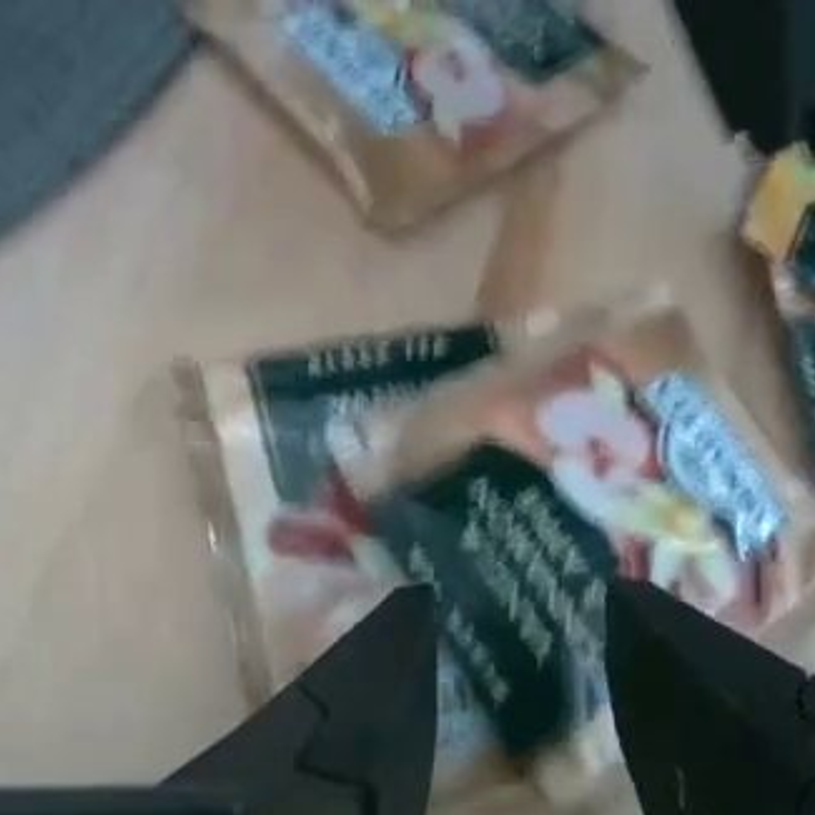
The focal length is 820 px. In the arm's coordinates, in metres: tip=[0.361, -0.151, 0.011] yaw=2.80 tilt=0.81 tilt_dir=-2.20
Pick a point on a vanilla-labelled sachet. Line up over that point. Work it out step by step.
Vanilla-labelled sachet: at (497, 512)
Where the gripper would land: (502, 609)
Offset right in the picture ≈ 0.000 m
Offset up in the picture ≈ 0.015 m
Picture right, in the arm's axes = (cos(yaw), sin(yaw)) = (cos(2.80), sin(2.80)) = (-0.942, 0.335)
Picture up, in the arm's axes = (-sin(yaw), cos(yaw)) = (-0.335, -0.942)
Move = offset right × picture right + offset up × picture up = 0.000 × (-0.942, 0.335) + 0.015 × (-0.335, -0.942) = (-0.005, -0.014) m
Target = tip + move = (0.361, -0.151) + (-0.005, -0.014) = (0.356, -0.165) m
Distance to move = √((-0.005)² + (-0.014)²) = 0.015 m
Lined up already (within 0.02 m)? 0.015 < 0.02, so yes
